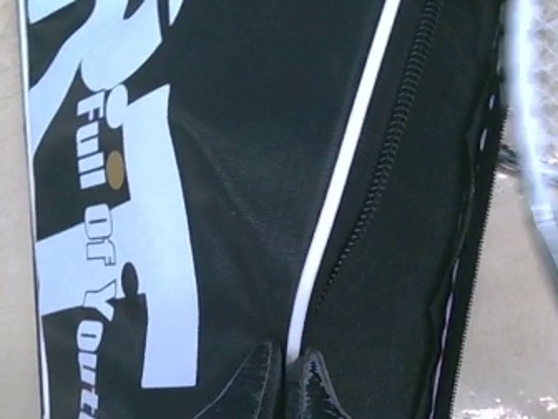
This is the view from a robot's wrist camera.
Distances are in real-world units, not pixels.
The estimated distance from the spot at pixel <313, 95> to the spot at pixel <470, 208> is fourteen centimetres.
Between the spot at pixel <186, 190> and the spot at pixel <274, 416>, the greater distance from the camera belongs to the spot at pixel <186, 190>.
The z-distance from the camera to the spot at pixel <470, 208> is twenty-seven centimetres.
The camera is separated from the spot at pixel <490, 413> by twenty-seven centimetres.
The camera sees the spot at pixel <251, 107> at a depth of seventeen centimetres.
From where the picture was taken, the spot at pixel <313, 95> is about fifteen centimetres away.
